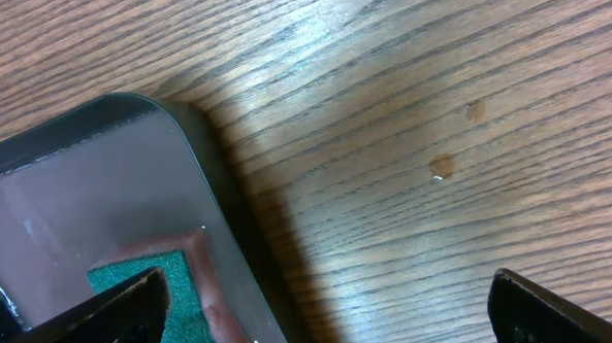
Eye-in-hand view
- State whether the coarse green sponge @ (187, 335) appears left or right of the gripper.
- Left.
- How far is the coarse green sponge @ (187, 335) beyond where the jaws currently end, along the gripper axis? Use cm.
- Roughly 4.8cm.
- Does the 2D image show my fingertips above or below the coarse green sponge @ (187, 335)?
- Above.
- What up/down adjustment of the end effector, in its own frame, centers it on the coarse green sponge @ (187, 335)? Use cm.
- 8.2cm down.
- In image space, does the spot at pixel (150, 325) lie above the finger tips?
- No.
